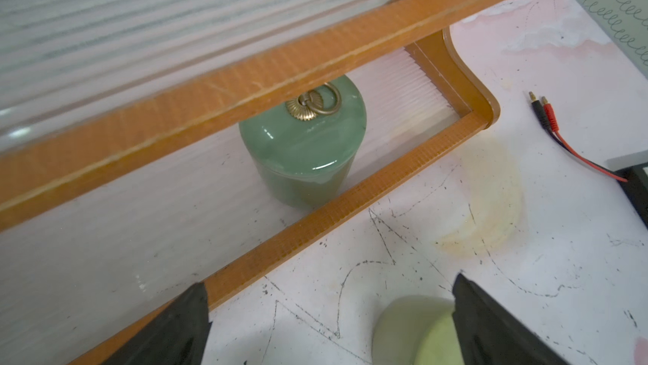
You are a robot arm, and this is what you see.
Prompt: What translation, sideways and vertical only, points the jaws at the green canister located at (304, 139)? In inches, please. Answer in a sentence.
Response: Before approaching the green canister located at (304, 139), the arm must first move 0.7 in to the left and 1.1 in up.

Prompt: Along the tool's pointing axis, how far past the tip is the green canister located at (304, 139)? In inches, please. Answer in a sentence.
Response: Ignoring sideways offset, the green canister located at (304, 139) is ahead of the fingertips along the gripper's pointing direction by 2.8 in.

